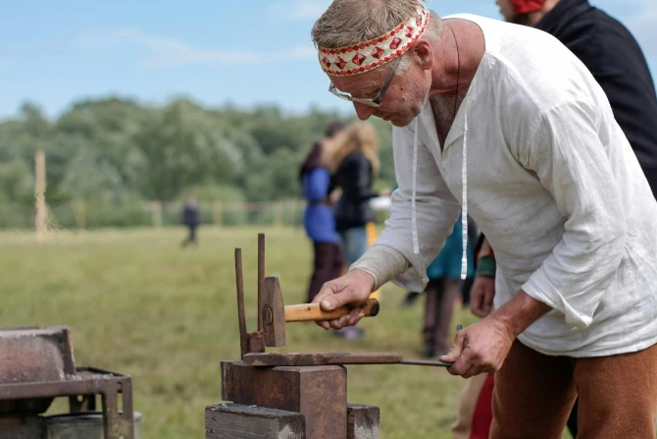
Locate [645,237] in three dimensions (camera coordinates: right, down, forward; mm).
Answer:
(830, 46, 2713)

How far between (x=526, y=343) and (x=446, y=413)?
3.54 metres

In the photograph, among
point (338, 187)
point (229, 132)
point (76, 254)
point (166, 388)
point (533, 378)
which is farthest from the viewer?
point (229, 132)

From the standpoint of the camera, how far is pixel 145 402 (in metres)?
6.58

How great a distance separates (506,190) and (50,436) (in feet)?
5.52

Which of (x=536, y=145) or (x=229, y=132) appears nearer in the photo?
(x=536, y=145)

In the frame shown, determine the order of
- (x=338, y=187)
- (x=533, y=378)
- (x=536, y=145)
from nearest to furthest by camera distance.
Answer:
(x=536, y=145)
(x=533, y=378)
(x=338, y=187)

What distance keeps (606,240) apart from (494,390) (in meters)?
0.86

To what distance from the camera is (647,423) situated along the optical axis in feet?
8.82

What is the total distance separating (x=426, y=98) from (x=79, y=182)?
109ft

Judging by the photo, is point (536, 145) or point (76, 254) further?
point (76, 254)

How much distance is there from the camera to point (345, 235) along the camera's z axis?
9318 millimetres

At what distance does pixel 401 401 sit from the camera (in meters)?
6.70

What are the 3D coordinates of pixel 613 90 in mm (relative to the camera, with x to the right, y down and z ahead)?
(884, -399, 3217)

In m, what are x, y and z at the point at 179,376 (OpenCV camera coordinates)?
(-1.07, 1.13, 7.42)

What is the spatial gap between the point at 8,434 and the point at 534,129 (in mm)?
1961

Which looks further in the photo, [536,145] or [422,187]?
[422,187]

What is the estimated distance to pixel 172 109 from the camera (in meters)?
69.6

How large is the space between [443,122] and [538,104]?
0.35 metres

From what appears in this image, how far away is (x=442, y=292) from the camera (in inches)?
321

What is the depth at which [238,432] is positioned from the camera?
2455 mm

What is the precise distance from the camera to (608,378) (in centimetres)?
271

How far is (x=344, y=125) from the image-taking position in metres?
10.2
